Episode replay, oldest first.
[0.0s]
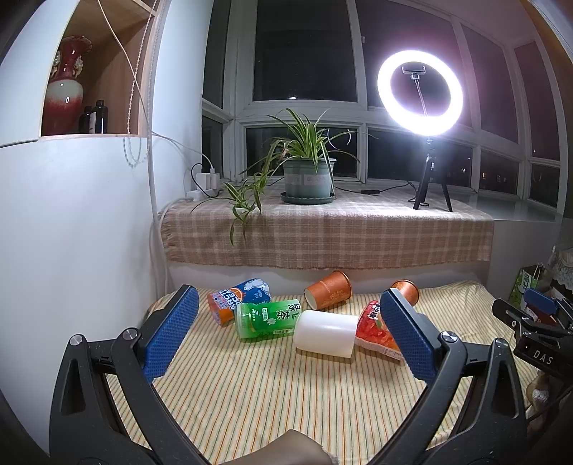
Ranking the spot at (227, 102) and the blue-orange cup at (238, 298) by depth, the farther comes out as the spot at (227, 102).
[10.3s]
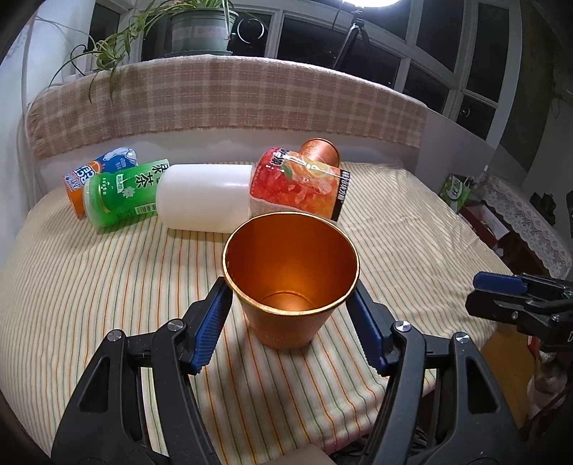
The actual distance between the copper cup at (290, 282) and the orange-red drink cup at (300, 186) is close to 0.094 m.
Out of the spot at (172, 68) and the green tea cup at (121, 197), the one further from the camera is the spot at (172, 68).
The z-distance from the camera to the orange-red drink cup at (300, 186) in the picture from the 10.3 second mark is 0.210 m.
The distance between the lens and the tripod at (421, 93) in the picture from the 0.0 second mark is 0.447 m.
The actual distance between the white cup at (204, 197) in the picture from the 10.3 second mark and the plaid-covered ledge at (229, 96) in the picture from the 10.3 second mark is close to 0.225 m.
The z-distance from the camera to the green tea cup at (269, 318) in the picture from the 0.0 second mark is 0.350 m.
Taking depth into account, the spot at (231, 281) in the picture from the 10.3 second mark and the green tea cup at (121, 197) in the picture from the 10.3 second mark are 0.194 m apart.
